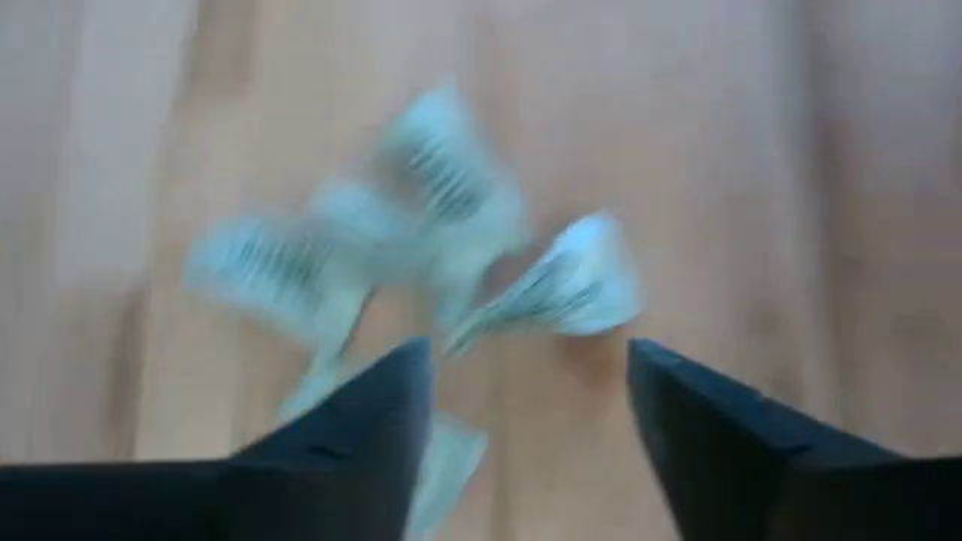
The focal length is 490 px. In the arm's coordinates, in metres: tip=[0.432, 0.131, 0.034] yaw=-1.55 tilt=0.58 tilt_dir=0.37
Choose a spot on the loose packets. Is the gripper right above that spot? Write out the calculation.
Loose packets: at (429, 247)
Going straight down, the gripper lands at: (551, 357)
Offset right in the picture ≈ -0.035 m
Offset up in the picture ≈ 0.034 m
Picture right, in the arm's axes = (cos(yaw), sin(yaw)) = (cos(-1.55), sin(-1.55)) = (0.021, -1.000)
Picture up, in the arm's axes = (-sin(yaw), cos(yaw)) = (1.000, 0.021)
Move = offset right × picture right + offset up × picture up = -0.035 × (0.021, -1.000) + 0.034 × (1.000, 0.021) = (0.033, 0.036) m
Target = tip + move = (0.432, 0.131) + (0.033, 0.036) = (0.465, 0.167) m
Distance to move = √(0.033² + 0.036²) = 0.049 m
Lined up (within 0.02 m)? 0.049 ≥ 0.02, so no
